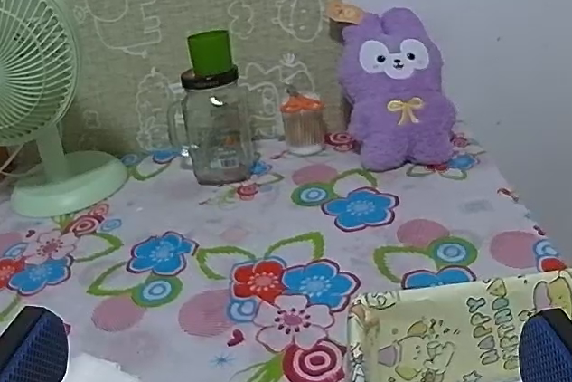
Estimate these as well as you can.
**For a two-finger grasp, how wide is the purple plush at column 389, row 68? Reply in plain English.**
12.3 cm wide.

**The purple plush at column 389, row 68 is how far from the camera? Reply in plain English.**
The depth is 69.9 cm.

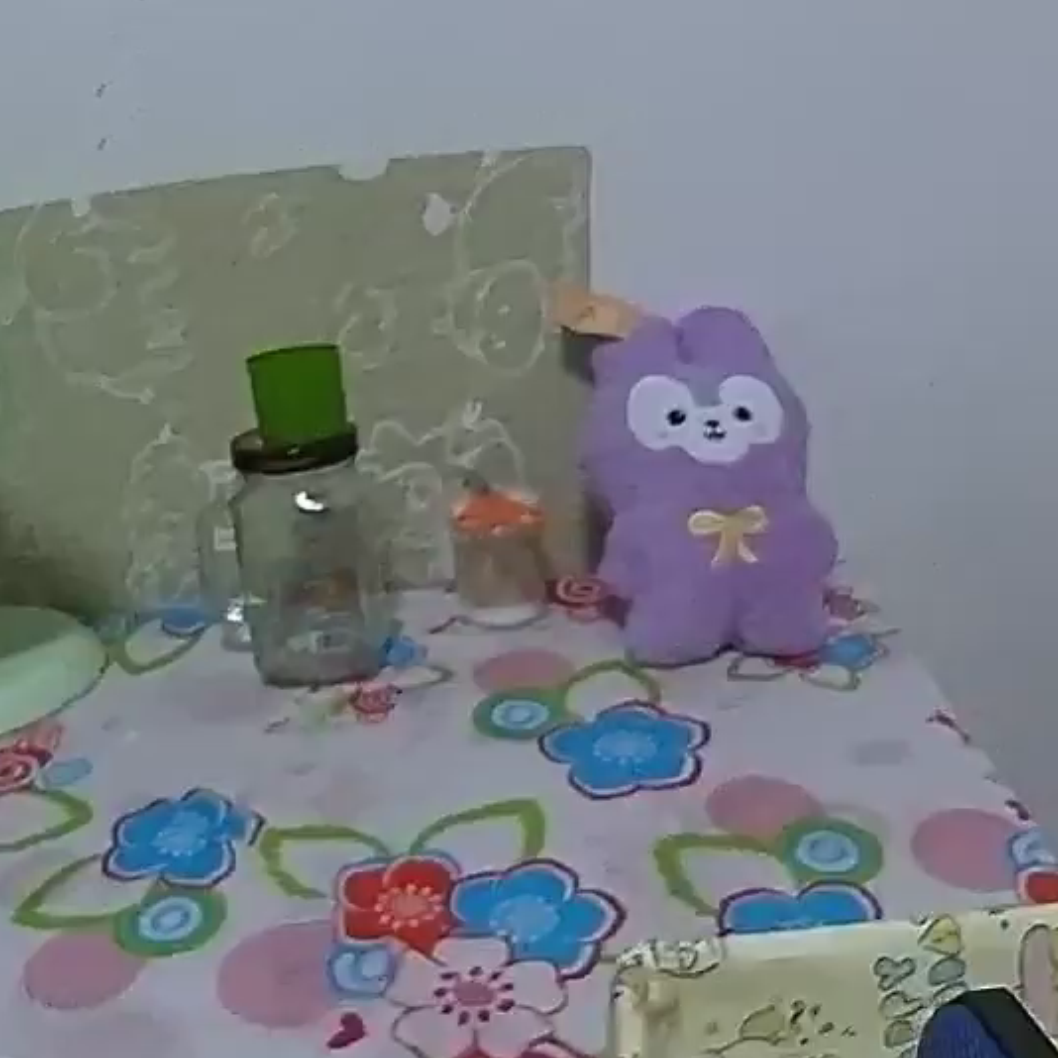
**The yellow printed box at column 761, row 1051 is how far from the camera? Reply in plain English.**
The depth is 31.8 cm.

